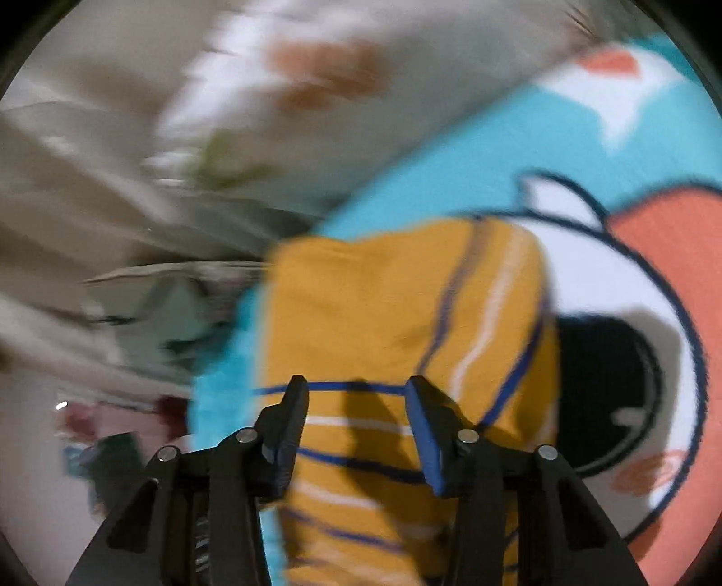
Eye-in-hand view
Query: From where this photo was taken, how far away is point x=146, y=446? Measure in cm.
Result: 132
Query: Is the separation between point x=246, y=332 and the camera under 20 centimetres? Reply YES or NO.
Result: NO
Query: depth of point x=140, y=273
Measure in cm.
Result: 29
Query: Compute the norm of the vector from point x=293, y=354 to point x=323, y=72. Measure in cm.
Result: 19
Query: I'd like the distance from the camera to point x=575, y=374. Measure in cm.
Result: 10
Query: What is the distance between the camera and point x=323, y=72? Measure in cm.
Result: 13
Query: Which is the closer of the two, point x=131, y=211 or point x=293, y=354?
Result: point x=293, y=354
